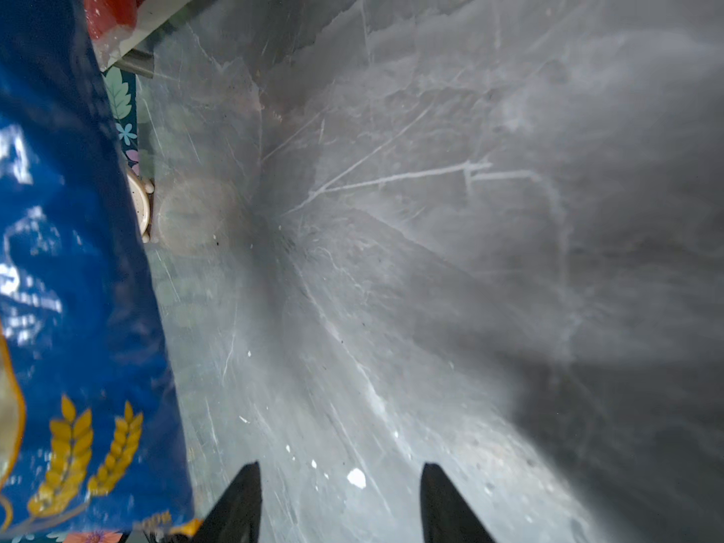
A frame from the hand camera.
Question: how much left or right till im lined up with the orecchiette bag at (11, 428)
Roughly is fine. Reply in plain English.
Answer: 10 centimeters to the left, approximately.

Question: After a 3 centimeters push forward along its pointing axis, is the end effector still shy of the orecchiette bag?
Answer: no

